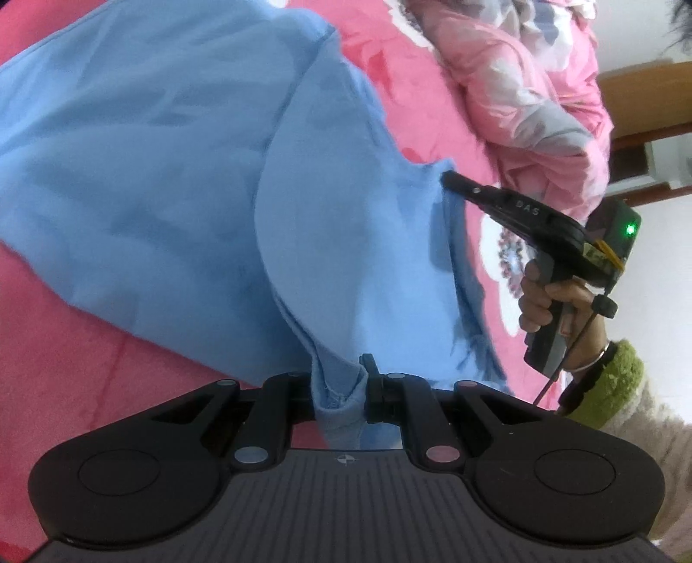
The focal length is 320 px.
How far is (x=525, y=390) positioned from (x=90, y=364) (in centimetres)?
56.9

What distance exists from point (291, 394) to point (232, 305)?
7.7 cm

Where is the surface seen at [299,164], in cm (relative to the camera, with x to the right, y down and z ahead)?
(-3.0, -7.5, 19.3)

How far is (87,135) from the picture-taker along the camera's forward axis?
107 millimetres

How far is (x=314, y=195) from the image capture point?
0.637ft

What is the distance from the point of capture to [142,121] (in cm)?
12.9

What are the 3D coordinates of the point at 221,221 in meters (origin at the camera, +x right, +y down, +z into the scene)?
(-0.065, -0.033, 0.157)

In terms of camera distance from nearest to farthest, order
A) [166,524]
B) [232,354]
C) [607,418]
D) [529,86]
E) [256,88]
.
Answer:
[166,524], [232,354], [256,88], [607,418], [529,86]

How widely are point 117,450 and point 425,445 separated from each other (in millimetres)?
71

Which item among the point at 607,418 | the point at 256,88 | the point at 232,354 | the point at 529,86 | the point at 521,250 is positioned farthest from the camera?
the point at 521,250

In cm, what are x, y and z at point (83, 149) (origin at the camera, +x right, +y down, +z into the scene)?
(-12.6, -6.4, 10.6)

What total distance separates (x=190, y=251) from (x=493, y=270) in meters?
0.395

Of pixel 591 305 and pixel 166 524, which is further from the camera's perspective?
pixel 591 305

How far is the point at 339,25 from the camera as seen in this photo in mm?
271

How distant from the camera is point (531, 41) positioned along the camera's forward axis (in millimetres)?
457

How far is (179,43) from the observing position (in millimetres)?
143

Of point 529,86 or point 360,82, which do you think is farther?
point 529,86

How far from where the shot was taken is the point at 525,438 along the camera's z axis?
6.1cm

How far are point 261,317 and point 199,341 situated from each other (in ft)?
0.118

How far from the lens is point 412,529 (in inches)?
1.64

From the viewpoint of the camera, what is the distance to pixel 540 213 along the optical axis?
219 mm

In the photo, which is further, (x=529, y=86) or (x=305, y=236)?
(x=529, y=86)

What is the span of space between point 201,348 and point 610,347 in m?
0.354
